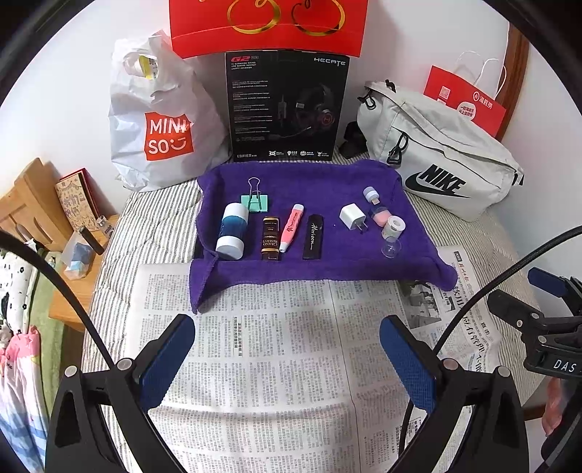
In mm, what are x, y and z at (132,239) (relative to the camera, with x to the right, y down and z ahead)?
(-264, -23, 314)

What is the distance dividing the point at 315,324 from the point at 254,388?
0.10 m

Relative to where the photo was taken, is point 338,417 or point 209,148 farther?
point 209,148

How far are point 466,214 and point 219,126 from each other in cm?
53.3

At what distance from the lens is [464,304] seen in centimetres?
26.4

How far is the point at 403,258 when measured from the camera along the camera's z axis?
26.7 cm

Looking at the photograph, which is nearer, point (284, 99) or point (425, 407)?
point (425, 407)

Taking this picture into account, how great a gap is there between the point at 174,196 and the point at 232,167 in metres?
0.12

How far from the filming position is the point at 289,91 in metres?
0.32

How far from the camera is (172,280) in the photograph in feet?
0.90

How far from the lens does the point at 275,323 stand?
0.833ft

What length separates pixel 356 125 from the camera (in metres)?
0.46

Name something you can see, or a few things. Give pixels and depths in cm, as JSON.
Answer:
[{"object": "white charger plug", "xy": [352, 217], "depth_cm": 31.6}, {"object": "black Horizon case", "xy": [314, 237], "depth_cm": 30.8}, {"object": "purple towel", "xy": [302, 218], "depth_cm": 34.2}, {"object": "blue-and-white cylinder", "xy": [233, 231], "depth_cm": 28.0}, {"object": "green binder clip", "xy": [255, 199], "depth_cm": 33.9}]

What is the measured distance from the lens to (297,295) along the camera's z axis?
10.83 inches

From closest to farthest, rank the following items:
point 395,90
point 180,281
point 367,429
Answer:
point 367,429
point 180,281
point 395,90

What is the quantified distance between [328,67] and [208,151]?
0.871ft

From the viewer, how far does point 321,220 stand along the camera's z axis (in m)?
0.33

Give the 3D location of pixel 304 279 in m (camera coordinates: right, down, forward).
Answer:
(0.021, 0.034, 0.283)
